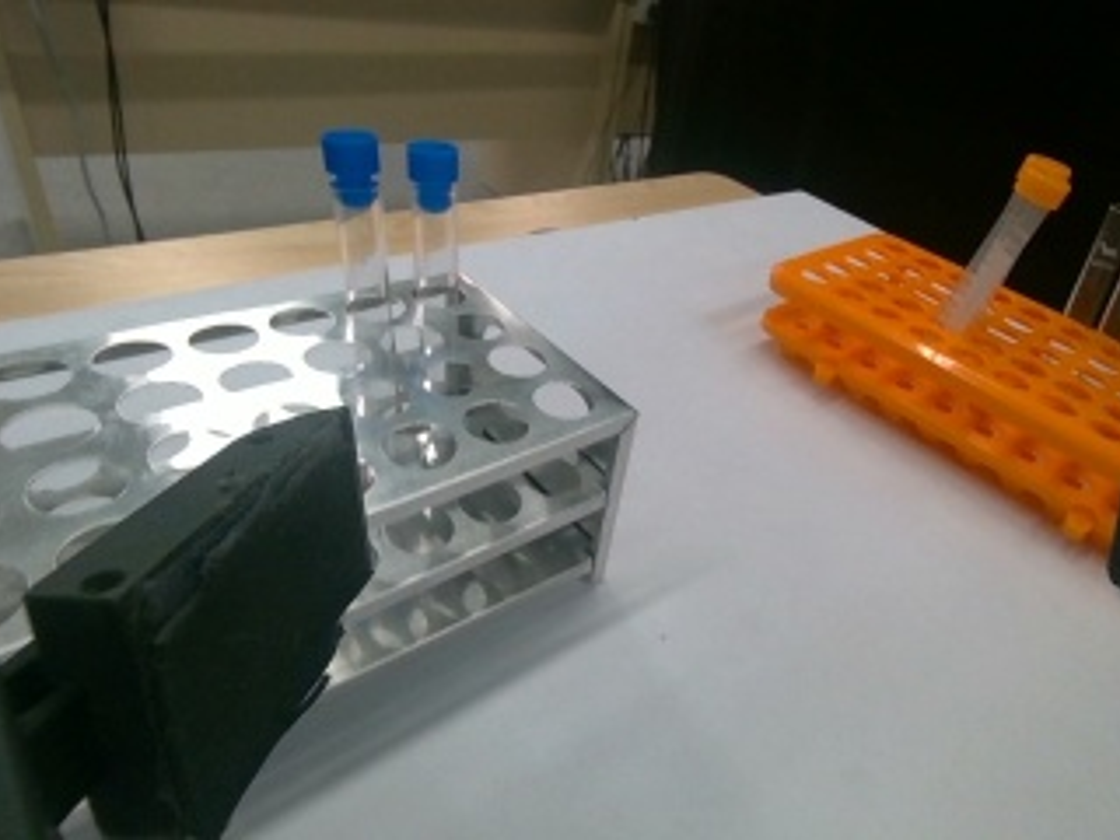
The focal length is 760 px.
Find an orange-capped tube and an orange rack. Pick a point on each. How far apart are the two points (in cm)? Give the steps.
Orange-capped tube: at (1041, 183), depth ≈ 32.9 cm
Orange rack: at (1027, 393), depth ≈ 33.7 cm
Offset in the image plane ≈ 9.1 cm
Depth offset = 33.7 - 32.9 = 0.8 cm
Total distance = √(offset in the image plane² + depth offset²) = √(9.1² + 0.8²) = 9.1 cm
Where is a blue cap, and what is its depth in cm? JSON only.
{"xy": [428, 152], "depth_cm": 23.2}
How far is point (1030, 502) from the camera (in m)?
0.356
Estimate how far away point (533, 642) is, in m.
0.245
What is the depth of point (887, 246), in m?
0.464
